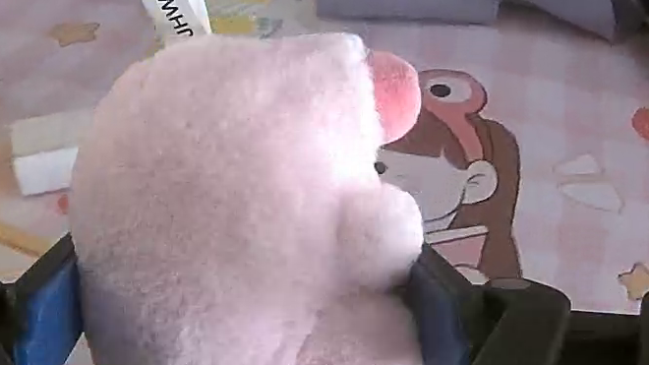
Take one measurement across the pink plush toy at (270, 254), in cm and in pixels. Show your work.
Actual span ~ 5.8 cm
Edge pixels: (78, 267), (422, 244)
Span in the image = sqrt((422 - 78)**2 + (267 - 244)**2) = 345 px
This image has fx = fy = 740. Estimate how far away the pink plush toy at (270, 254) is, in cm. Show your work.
Depth = focal length * actual span / span in the image = 740 * 5.8 / 345 = 12.4 cm
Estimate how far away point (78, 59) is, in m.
0.496
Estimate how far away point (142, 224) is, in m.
0.115
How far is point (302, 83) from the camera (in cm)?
12.4
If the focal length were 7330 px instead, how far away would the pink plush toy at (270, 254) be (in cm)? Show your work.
Depth = focal length * actual span / span in the image = 7330 * 5.8 / 345 = 123.2 cm
